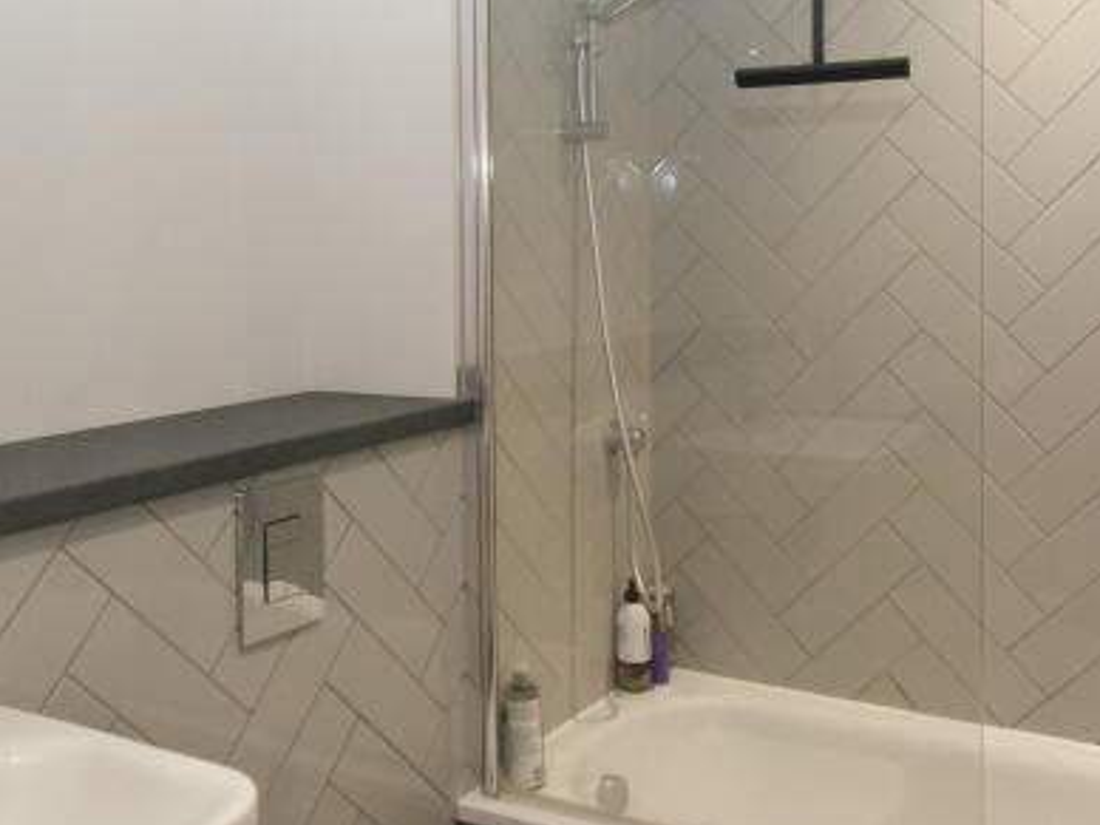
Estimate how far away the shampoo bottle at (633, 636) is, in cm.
234.5
